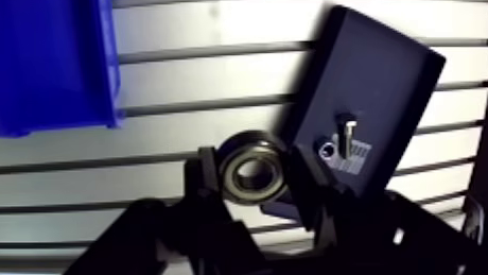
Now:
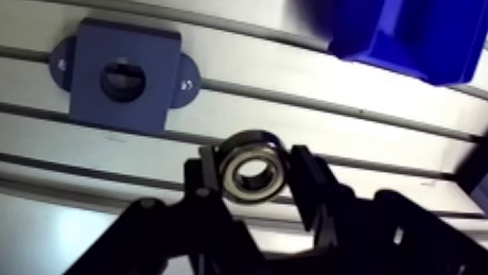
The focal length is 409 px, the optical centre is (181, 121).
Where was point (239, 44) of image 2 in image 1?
out of view
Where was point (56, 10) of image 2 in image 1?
out of view
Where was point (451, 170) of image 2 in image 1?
hidden
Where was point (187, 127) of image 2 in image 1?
out of view
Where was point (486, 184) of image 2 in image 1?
hidden
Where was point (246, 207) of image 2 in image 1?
[46, 253]
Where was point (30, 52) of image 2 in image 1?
out of view
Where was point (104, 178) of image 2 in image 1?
out of view
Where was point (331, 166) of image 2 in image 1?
[93, 211]
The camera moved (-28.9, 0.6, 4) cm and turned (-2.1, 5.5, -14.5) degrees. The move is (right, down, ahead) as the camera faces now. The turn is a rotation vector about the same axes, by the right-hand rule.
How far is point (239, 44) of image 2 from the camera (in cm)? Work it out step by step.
Same point in image 1: out of view, so can't triangulate
Estimated depth ≈ 31.1 cm
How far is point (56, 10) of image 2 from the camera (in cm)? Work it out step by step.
Same point in image 1: out of view, so can't triangulate
Estimated depth ≈ 29.4 cm
